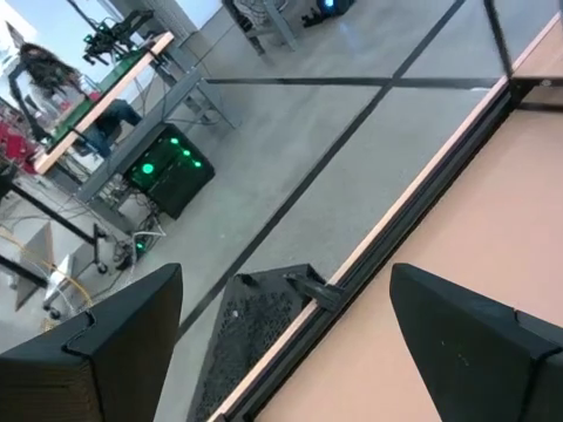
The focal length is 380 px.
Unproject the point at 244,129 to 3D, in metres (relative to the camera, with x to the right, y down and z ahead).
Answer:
(-0.264, -0.571, 2.658)

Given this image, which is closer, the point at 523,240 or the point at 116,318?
the point at 116,318

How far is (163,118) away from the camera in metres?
2.32

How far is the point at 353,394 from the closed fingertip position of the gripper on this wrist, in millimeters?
279

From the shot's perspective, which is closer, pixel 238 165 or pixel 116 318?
pixel 116 318

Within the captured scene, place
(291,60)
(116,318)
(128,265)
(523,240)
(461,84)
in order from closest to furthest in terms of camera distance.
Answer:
1. (116,318)
2. (523,240)
3. (461,84)
4. (128,265)
5. (291,60)

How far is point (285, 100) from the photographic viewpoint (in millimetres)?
2634

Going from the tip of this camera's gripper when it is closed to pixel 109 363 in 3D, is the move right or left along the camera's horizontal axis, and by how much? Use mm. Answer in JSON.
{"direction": "left", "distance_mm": 30}

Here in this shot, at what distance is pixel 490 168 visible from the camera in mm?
434

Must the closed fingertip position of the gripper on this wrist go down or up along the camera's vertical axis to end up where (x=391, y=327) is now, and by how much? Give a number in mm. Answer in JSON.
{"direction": "down", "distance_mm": 93}

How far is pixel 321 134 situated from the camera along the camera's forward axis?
206.0cm

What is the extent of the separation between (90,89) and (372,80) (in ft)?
5.45

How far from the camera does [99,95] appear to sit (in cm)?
213.1

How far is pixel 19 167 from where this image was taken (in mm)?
2396

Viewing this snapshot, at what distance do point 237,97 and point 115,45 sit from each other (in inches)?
42.10

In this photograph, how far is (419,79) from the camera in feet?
6.25

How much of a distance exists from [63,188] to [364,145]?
1.72m

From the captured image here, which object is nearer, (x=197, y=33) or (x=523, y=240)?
(x=523, y=240)

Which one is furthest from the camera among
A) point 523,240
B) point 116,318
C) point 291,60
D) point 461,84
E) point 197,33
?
point 197,33

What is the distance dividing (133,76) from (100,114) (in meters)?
0.29

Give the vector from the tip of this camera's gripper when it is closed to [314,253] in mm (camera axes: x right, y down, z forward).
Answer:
(124, 145, 1371)

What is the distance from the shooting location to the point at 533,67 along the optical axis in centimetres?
43.0

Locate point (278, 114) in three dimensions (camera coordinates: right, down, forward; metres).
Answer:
(-0.025, -0.639, 2.524)

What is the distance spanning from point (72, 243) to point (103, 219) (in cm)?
67.2

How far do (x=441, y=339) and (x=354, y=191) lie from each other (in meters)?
1.54

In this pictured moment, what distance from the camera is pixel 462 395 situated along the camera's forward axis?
79mm

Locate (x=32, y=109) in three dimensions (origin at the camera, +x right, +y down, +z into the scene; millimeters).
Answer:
(-1477, -602, 2130)
